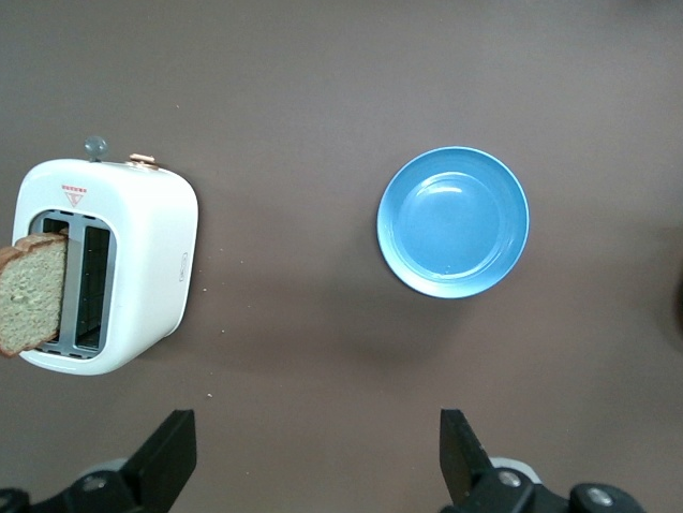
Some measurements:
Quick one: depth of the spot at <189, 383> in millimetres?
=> 605 mm
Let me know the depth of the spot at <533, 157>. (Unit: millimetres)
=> 552 mm
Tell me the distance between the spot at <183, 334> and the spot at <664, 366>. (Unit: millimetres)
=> 695 mm
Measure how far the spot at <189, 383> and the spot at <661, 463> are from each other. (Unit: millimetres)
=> 712 mm
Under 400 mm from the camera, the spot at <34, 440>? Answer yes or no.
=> no
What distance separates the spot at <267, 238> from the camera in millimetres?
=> 574 mm
